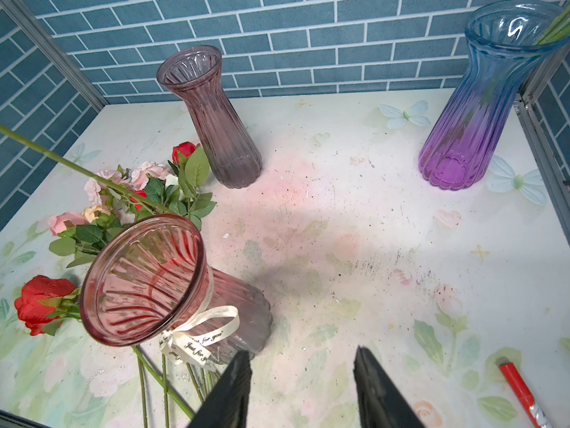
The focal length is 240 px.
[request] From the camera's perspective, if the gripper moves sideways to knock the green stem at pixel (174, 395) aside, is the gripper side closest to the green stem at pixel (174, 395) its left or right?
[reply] left
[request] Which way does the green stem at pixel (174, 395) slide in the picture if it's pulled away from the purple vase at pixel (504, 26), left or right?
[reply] left
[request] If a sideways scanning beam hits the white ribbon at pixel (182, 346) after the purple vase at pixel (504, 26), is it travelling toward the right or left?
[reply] left
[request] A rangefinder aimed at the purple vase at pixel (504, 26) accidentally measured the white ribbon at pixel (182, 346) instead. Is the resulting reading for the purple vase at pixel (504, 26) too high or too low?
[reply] too low
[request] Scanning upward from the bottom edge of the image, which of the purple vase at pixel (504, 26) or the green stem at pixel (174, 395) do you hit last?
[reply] the purple vase
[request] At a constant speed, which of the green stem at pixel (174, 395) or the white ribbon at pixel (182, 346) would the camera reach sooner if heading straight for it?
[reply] the white ribbon
